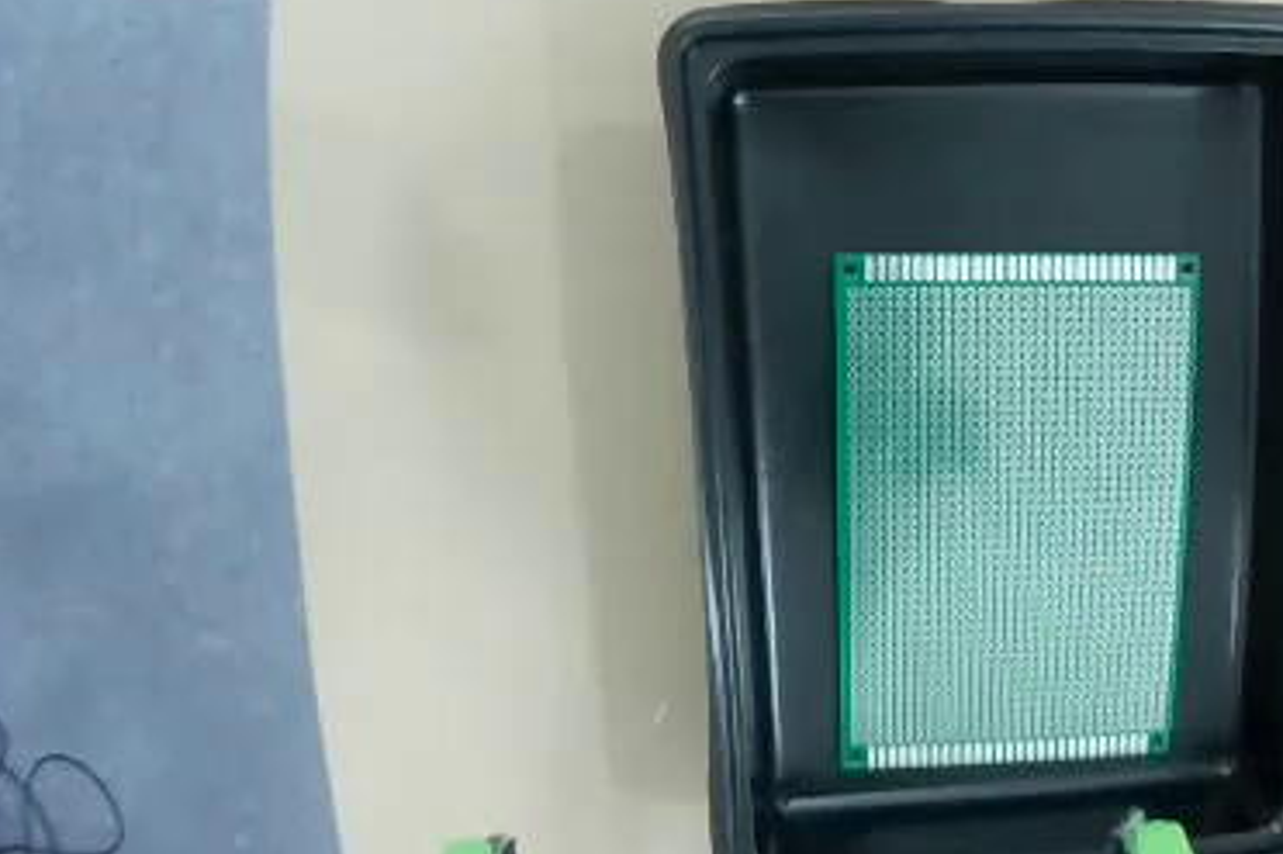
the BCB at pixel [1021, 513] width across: 7.9 cm
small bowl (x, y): can't see any small bowl
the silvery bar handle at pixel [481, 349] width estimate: not in the image
